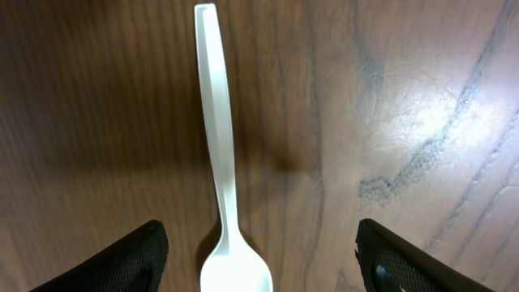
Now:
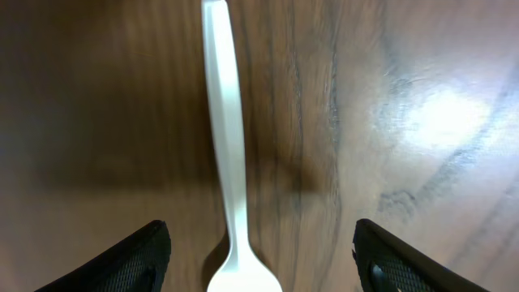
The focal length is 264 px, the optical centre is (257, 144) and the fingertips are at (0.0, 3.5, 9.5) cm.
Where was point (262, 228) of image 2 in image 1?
[251, 213]
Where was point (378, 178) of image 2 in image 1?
[357, 165]
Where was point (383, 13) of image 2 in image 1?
[355, 15]
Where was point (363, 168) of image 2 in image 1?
[343, 156]
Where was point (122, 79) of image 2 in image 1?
[122, 77]
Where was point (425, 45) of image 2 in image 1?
[394, 44]
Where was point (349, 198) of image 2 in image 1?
[331, 184]
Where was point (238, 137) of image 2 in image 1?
[227, 132]
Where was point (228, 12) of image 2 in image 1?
[217, 16]
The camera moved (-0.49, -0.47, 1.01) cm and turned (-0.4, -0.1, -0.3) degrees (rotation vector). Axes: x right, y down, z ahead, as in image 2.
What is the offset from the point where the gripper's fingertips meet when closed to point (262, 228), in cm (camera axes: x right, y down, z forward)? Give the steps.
In image 1: (251, 213)
Lens distortion: small
With the camera's turn undone = (251, 213) rotated by (0.4, 0.1, 0.3) degrees = (251, 211)
Parallax in y = 211 - 228 = -17 px
Pixels from centre = 211 - 144 = 67 px
Depth = (focal length · move down - pixels from centre · move ahead) / parallax = (264 · (-0.47) - 67 · 1.01) / (-17) = (-124.08 - 67.67) / (-17) = -191.75 / (-17) = 11.3 cm
Right of the camera = (x - centre x) · depth / focal length = (262 - 257) · 11.3 / 264 = 0.2 cm
Down from the camera = (y - centre y) · depth / focal length = (228 - 144) · 11.3 / 264 = 3.6 cm
Offset = (right, down, depth) - fingertips = (0.2, 3.6, 11.3) - (0.0, 3.5, 9.5) = (0.2, 0.1, 1.8) cm
If I closed now, would that point be between the fingertips? no
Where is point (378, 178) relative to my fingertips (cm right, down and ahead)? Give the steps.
In image 1: (357, 165)
Lens distortion: small
With the camera's turn undone = (357, 165) rotated by (0.4, 0.1, 0.3) degrees = (357, 164)
Parallax in x = 357 - 378 = -21 px
Pixels from centre = 357 - 257 = 100 px
Depth = (focal length · move right - pixels from centre · move ahead) / parallax = (264 · (-0.49) - 100 · 1.01) / (-21) = (-129.36 - 101) / (-21) = -230.36 / (-21) = 11.0 cm
Right of the camera = (x - centre x) · depth / focal length = (378 - 257) · 11.0 / 264 = 5.0 cm
Down from the camera = (y - centre y) · depth / focal length = (178 - 144) · 11.0 / 264 = 1.4 cm
Offset = (right, down, depth) - fingertips = (5.0, 1.4, 11.0) - (0.0, 3.5, 9.5) = (5.0, -2.1, 1.5) cm
If I closed now, would that point be between the fingertips? no
